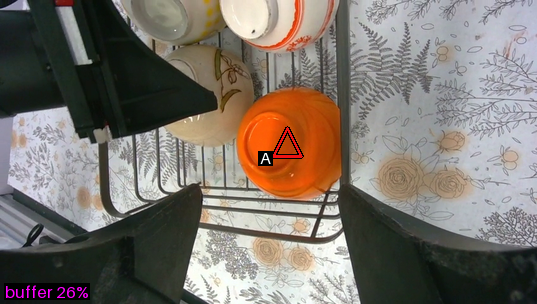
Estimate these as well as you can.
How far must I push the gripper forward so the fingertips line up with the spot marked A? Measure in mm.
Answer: Approximately 75 millimetres
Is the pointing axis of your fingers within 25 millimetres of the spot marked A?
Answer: No
